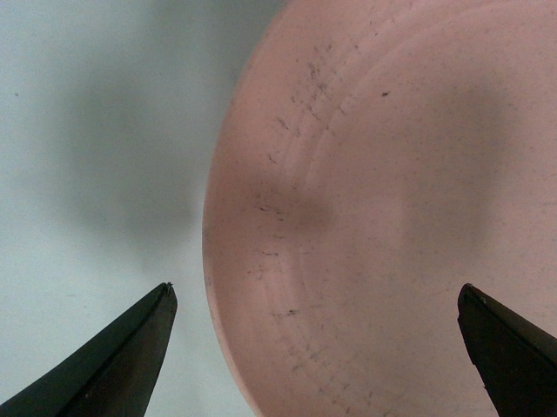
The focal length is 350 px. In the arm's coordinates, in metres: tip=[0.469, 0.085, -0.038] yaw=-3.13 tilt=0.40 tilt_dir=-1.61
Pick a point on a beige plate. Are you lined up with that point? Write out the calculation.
Beige plate: at (384, 173)
Going straight down, the gripper lands at: (300, 262)
Offset right in the picture ≈ 0.030 m
Offset up in the picture ≈ 0.034 m
Picture right, in the arm's axes = (cos(yaw), sin(yaw)) = (cos(-3.13), sin(-3.13)) = (-1.000, -0.012)
Picture up, in the arm's axes = (-sin(yaw), cos(yaw)) = (0.012, -1.000)
Move = offset right × picture right + offset up × picture up = 0.030 × (-1.000, -0.012) + 0.034 × (0.012, -1.000) = (-0.030, -0.034) m
Target = tip + move = (0.469, 0.085) + (-0.030, -0.034) = (0.439, 0.051) m
Distance to move = √((-0.030)² + (-0.034)²) = 0.045 m
Lined up (within 0.02 m)? 0.045 ≥ 0.02, so no
